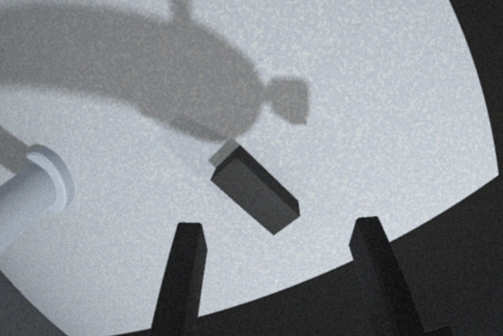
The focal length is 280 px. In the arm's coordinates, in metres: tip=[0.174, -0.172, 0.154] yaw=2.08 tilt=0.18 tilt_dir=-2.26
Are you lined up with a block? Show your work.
Block: at (256, 191)
Where the gripper would land: (278, 148)
Error right in the picture ≈ -0.021 m
Error up in the picture ≈ -0.029 m
Picture right, in the arm's axes = (cos(yaw), sin(yaw)) = (cos(2.08), sin(2.08)) = (-0.487, 0.873)
Picture up, in the arm's axes = (-sin(yaw), cos(yaw)) = (-0.873, -0.487)
Move = error right × picture right + error up × picture up = -0.021 × (-0.487, 0.873) + (-0.029) × (-0.873, -0.487) = (0.036, -0.004) m
Goal = tip + move = (0.174, -0.172) + (0.036, -0.004) = (0.210, -0.176) m
Distance to move = √(0.036² + (-0.004)²) = 0.036 m
Lined up (within 0.02 m)? 0.036 ≥ 0.02, so no
